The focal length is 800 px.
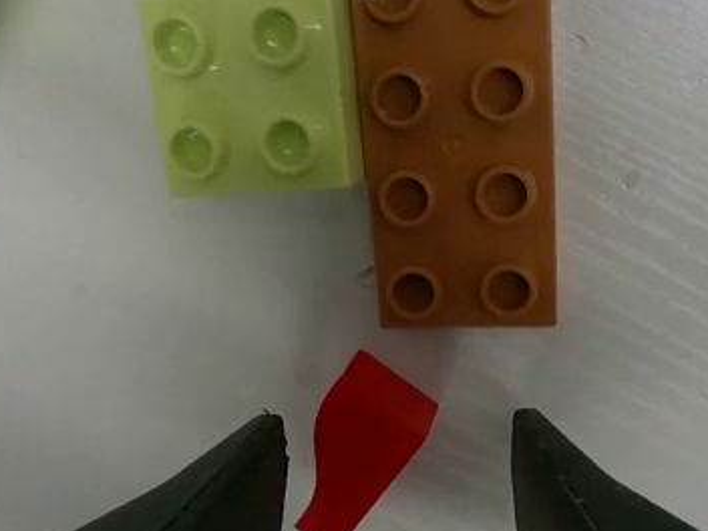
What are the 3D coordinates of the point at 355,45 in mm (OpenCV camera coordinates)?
(0, -35, 129)

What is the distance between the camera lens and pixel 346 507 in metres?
0.14

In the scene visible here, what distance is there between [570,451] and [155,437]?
0.307 ft

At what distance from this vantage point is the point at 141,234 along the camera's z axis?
15.9cm

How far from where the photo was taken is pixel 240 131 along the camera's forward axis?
0.13 metres

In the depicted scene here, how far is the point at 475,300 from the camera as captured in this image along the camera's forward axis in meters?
0.13

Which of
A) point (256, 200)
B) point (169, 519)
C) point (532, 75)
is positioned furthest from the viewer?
point (256, 200)

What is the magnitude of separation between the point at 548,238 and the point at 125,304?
8.6 cm

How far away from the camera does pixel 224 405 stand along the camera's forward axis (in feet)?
0.54

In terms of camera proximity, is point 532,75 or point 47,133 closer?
point 532,75

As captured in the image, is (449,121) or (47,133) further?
(47,133)

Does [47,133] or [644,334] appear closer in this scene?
[644,334]

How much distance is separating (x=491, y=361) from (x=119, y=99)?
84mm

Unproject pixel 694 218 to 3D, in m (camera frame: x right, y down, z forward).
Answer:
(0.058, -0.008, 0.132)

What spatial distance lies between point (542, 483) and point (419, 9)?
74 mm

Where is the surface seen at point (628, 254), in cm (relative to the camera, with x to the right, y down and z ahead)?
(4.8, -0.2, 13.6)

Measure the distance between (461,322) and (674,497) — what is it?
0.182ft

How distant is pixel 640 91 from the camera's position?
12.9cm

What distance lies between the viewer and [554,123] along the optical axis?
134mm

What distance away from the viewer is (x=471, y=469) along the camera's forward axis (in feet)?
0.50

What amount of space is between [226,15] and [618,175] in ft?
0.22

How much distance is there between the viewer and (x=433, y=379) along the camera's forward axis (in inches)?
5.94

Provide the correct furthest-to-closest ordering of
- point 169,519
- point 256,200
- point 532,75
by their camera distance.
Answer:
point 256,200
point 532,75
point 169,519
